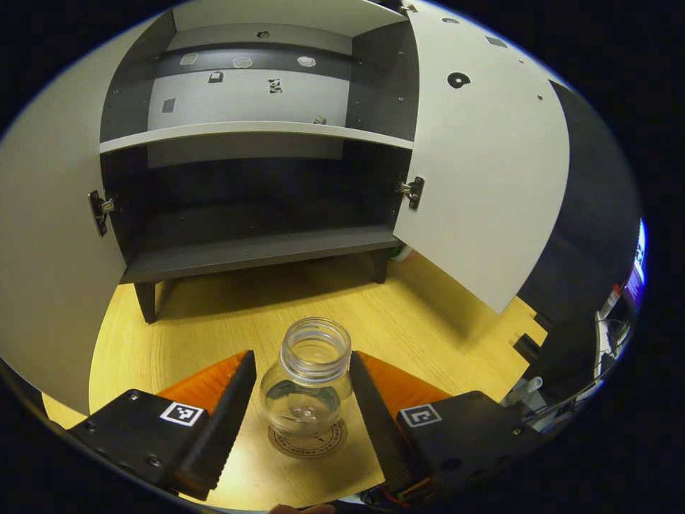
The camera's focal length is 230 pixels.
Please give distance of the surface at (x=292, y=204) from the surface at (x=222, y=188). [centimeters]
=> Estimated: 17.6 cm.
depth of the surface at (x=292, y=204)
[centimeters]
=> 44.0 cm or so.
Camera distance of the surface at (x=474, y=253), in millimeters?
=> Maybe 262 mm.
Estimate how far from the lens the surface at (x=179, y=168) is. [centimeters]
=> That's 36.8 cm.
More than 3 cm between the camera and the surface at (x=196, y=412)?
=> Yes
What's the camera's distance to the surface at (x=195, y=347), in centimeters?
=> Looks like 25.3 cm.
